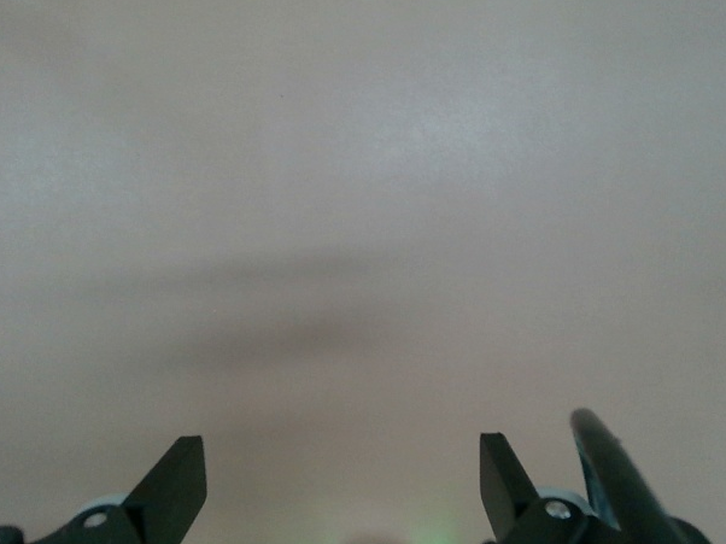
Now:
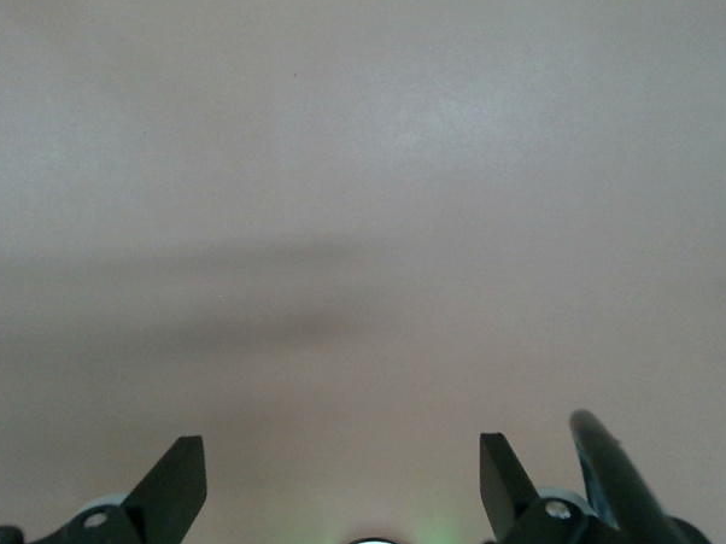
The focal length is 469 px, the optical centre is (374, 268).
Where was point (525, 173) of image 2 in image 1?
[506, 183]
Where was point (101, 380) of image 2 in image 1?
[101, 395]
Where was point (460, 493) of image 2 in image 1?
[455, 500]
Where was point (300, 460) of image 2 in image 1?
[297, 470]
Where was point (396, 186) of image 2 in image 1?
[382, 199]
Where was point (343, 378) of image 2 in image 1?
[336, 387]
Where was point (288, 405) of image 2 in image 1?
[284, 416]
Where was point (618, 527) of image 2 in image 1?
on the gripper
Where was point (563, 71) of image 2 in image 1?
[540, 85]
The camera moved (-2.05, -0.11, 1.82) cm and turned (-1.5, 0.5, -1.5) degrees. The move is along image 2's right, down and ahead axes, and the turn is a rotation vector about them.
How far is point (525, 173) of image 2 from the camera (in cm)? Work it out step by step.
Same point in image 1: (506, 183)
Lens distortion: small
Without the rotation = (506, 183) rotated by (1.5, -0.5, 1.5) degrees = (505, 174)
Parallax in x = 505 − 525 = -20 px
Pixels from centre = 505 − 374 = 131 px
Depth = (focal length × move right − pixels from centre × move ahead) / parallax = (469 × (-2.05) − 131 × 1.82) / (-20) = (-961.45 − 238.42) / (-20) = -1199.87 / (-20) = 60.0 cm
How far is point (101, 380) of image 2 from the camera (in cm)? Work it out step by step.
Same point in image 1: (101, 395)
Lens distortion: small
Without the rotation = (101, 395) rotated by (1.5, -0.5, 1.5) degrees = (94, 375)
Parallax in x = 94 − 101 = -7 px, too small to triangulate
Depth by eye ≈ 66.1 cm
